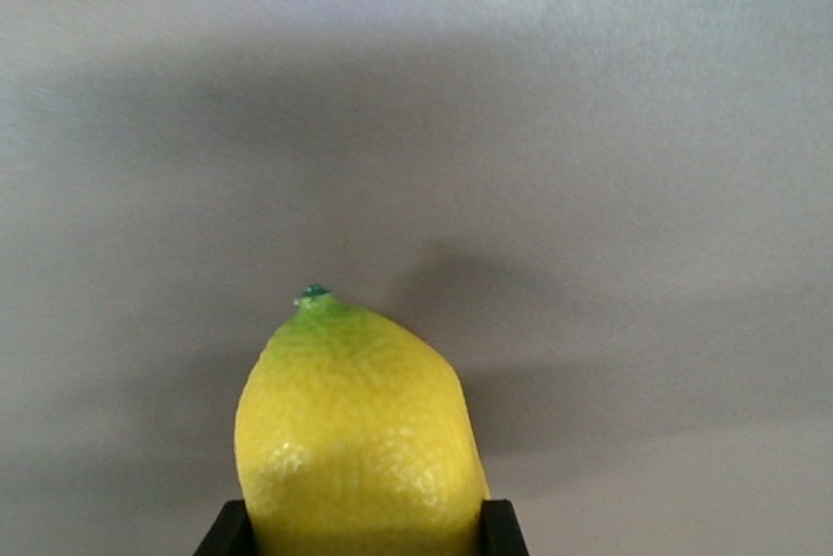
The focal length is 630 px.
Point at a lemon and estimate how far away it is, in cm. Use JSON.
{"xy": [362, 475], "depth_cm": 13.6}
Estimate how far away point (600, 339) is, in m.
0.197
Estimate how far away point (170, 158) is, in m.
0.185
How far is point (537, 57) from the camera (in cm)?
16.6
